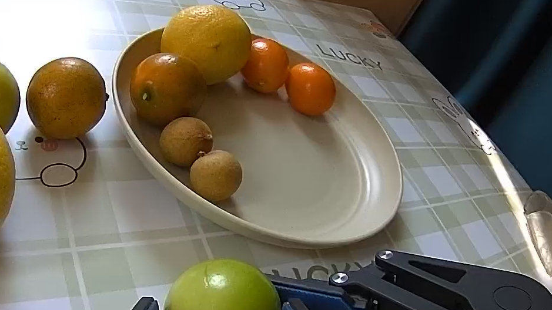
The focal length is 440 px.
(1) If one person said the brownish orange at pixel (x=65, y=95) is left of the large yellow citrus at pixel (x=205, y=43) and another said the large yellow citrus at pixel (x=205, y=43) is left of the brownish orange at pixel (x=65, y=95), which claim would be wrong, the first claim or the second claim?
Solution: The second claim.
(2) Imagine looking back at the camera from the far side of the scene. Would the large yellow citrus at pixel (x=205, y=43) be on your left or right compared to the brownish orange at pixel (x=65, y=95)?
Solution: Left.
